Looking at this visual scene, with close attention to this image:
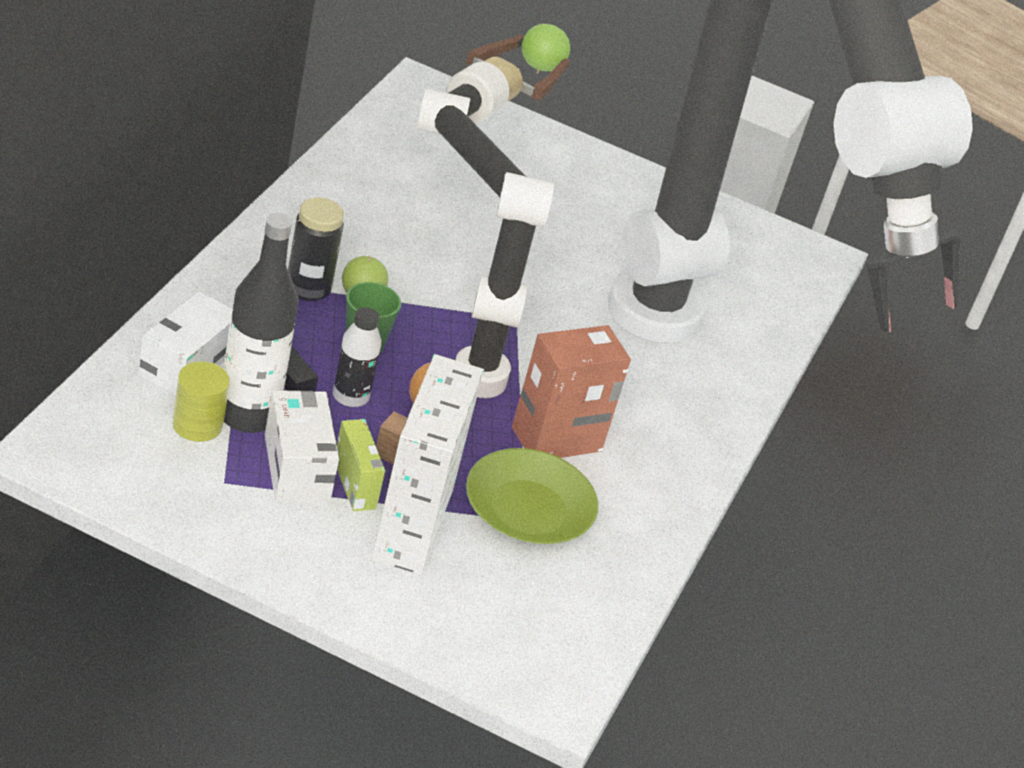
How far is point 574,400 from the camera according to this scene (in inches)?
100.92

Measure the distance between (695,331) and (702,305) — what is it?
0.037 meters

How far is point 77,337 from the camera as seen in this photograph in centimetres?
298.2

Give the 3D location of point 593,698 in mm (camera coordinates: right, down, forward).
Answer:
(92, 355, 2339)

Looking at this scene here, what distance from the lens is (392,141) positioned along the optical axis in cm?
308.3

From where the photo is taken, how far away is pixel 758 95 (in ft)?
13.135

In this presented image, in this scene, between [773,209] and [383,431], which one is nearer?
[383,431]

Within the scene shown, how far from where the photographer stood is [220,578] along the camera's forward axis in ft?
7.746

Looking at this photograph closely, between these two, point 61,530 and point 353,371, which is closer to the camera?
point 353,371

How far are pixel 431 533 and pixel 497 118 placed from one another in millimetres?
995

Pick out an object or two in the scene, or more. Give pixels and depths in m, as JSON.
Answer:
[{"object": "box", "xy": [359, 465], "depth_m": 2.448}, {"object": "plate", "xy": [532, 496], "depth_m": 2.561}]

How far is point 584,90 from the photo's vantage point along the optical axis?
456.6cm

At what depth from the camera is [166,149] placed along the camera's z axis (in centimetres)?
299.4

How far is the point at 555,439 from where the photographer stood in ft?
8.531

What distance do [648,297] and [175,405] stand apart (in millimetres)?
695

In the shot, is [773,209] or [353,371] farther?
[773,209]

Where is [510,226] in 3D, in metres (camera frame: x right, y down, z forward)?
(-0.002, -0.192, 2.529)

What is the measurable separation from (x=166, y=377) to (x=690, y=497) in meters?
0.675
